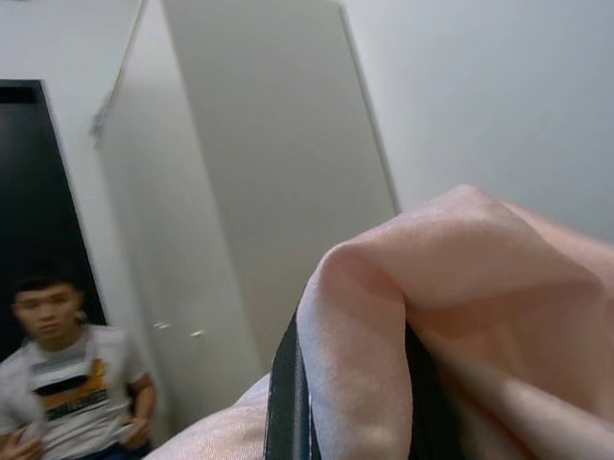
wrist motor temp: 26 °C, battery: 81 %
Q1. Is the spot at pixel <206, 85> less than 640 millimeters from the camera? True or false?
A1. False

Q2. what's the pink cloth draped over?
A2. It's draped over the dark gripper fingers at the bottom of the view.

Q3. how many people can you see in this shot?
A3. There is one person in view.

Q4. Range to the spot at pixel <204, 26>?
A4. 865 millimeters

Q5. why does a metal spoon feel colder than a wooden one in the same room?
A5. Metal conducts heat away from your hand faster than wood does.

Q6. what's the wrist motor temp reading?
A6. 26 °C

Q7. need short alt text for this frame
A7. Pink cloth on a gripper, seated man behind

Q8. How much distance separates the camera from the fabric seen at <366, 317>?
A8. 68 millimeters

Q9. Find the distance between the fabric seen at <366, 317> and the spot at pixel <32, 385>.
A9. 1468 millimeters

